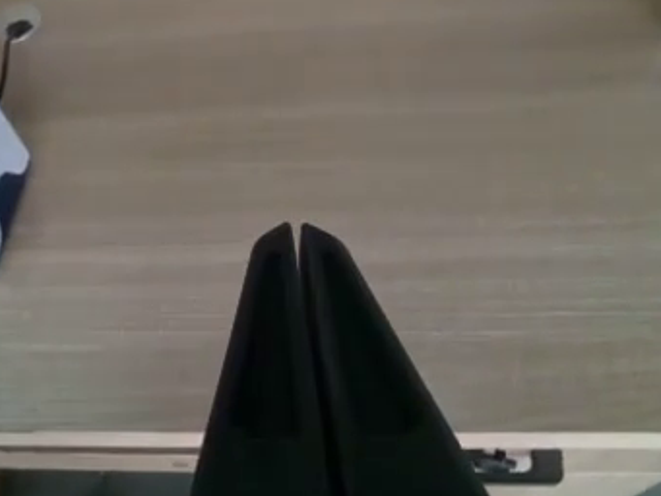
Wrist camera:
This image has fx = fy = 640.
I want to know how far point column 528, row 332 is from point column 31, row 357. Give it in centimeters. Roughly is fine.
around 32 centimeters

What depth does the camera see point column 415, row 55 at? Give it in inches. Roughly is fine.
around 22 inches

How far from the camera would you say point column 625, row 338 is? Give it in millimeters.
around 424 millimeters

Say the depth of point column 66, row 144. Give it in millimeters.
around 501 millimeters

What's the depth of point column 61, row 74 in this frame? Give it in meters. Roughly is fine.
around 0.55 meters

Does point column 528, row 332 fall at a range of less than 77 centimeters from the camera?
yep

